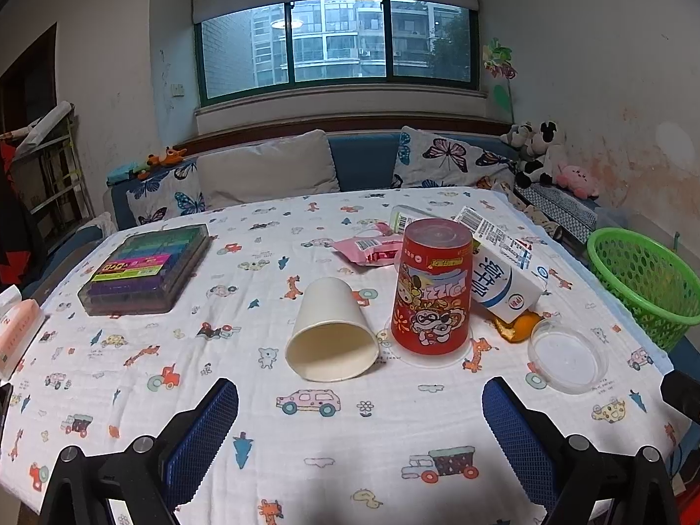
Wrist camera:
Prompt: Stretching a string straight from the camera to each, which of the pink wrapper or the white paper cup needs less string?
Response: the white paper cup

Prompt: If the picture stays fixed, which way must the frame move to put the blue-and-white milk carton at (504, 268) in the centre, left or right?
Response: right

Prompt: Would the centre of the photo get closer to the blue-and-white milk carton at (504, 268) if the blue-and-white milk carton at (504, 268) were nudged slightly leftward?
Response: yes

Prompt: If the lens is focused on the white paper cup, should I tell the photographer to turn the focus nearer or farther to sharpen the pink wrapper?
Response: farther

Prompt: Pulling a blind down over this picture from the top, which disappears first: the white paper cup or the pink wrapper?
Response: the pink wrapper

